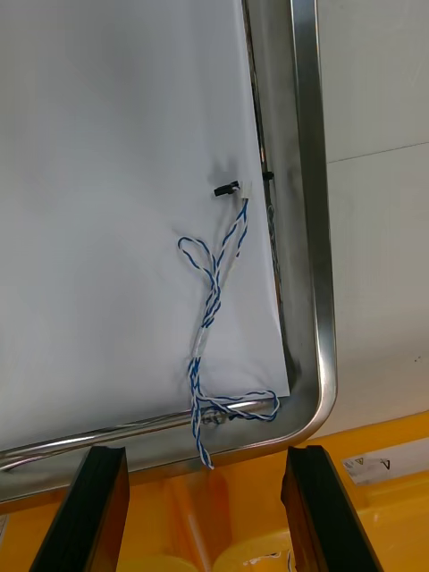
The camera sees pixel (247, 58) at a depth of 16.0 centimetres.
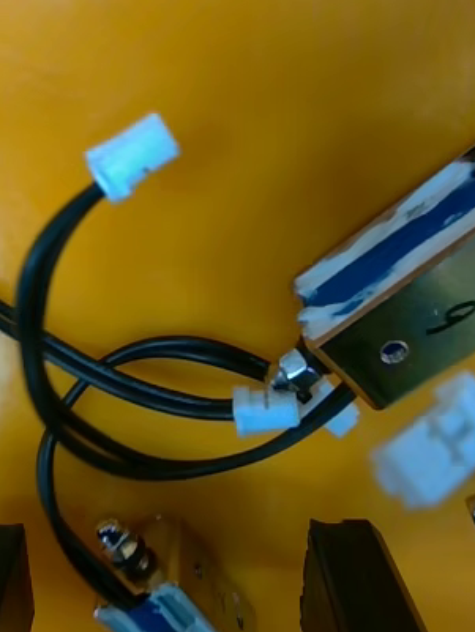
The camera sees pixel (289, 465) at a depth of 10.3 centimetres.
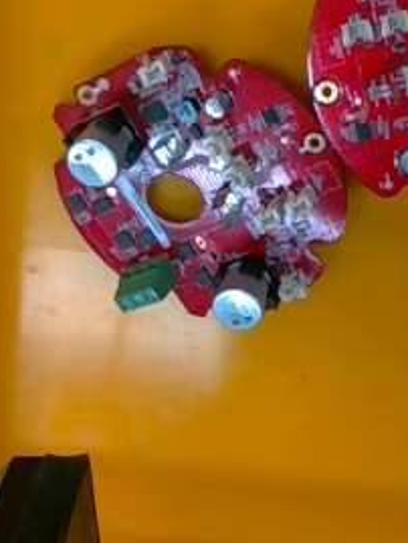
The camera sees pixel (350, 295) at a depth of 27.3 centimetres.
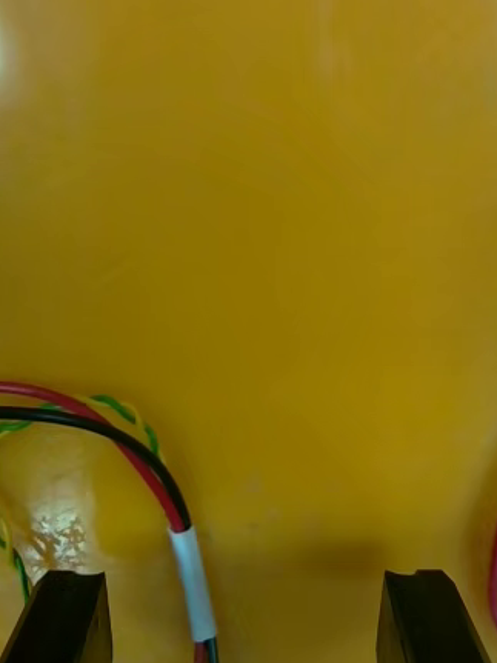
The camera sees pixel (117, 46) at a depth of 8.7 centimetres.
